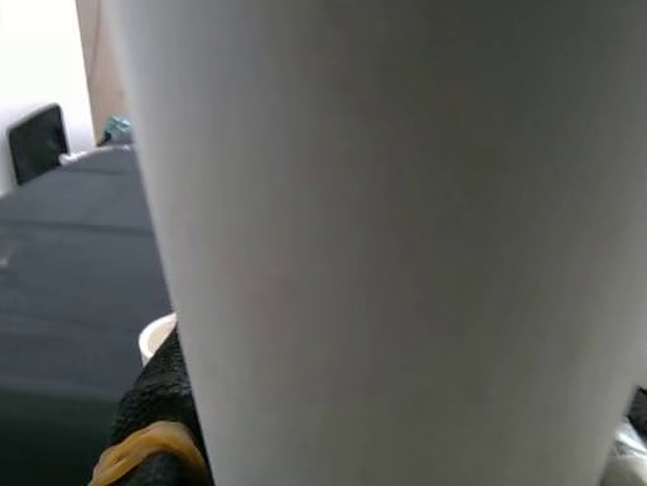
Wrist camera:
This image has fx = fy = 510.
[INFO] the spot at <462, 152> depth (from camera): 0.040 m
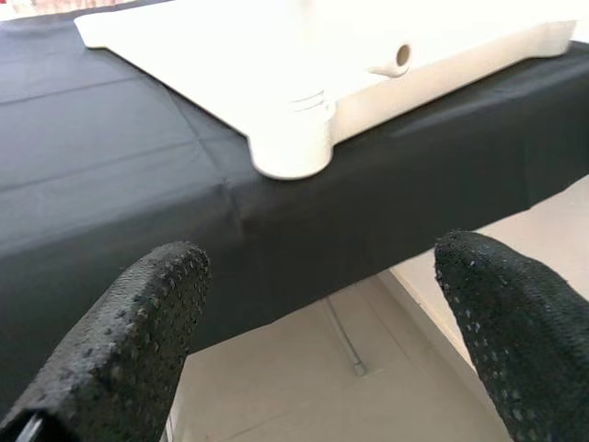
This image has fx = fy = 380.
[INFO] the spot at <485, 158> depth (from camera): 0.278 m
